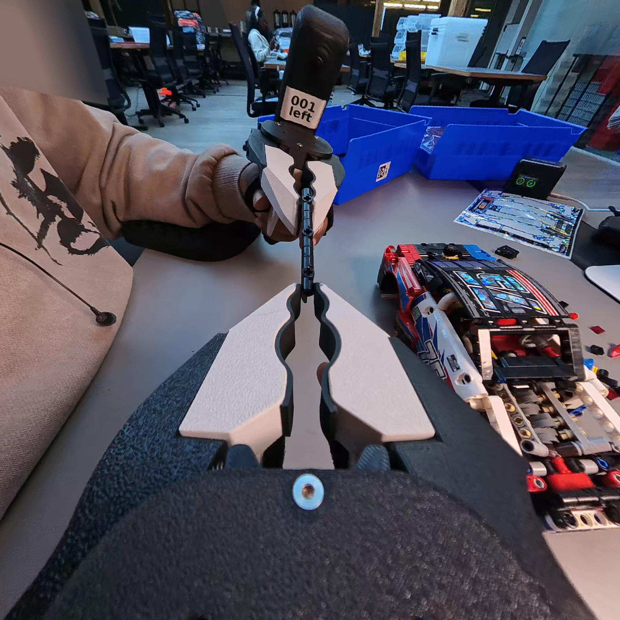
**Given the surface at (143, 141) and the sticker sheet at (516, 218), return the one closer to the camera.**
The surface at (143, 141).

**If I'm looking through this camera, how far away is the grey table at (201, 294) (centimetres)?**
28.8 centimeters.

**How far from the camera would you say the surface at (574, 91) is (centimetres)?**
373.2 centimeters.

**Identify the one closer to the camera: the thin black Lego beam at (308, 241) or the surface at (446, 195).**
The thin black Lego beam at (308, 241).

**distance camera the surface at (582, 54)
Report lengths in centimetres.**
357.4 centimeters.

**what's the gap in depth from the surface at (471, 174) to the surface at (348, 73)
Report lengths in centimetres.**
436.2 centimeters.

